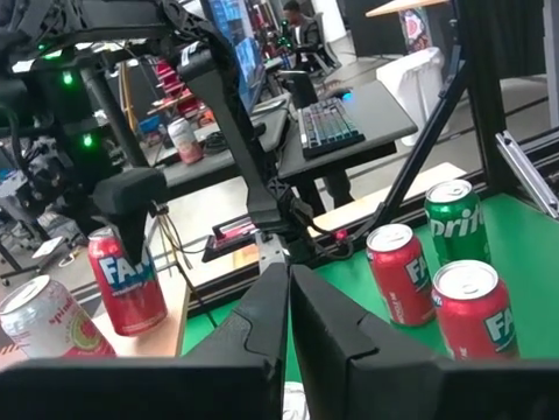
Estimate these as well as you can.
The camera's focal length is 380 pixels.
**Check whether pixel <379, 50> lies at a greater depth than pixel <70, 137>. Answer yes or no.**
Yes

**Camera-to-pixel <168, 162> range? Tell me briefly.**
About 117.9cm from the camera.

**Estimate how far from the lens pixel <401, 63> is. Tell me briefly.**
Estimated at 279.5cm.

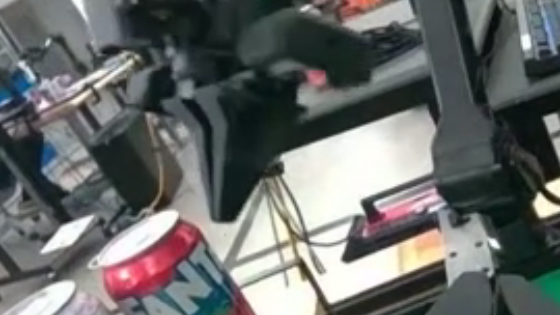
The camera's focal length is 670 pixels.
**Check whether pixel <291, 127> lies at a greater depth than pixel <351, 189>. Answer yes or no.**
No

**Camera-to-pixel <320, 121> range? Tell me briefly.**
About 101.9cm from the camera.

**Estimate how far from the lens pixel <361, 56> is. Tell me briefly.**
Estimated at 35.5cm.

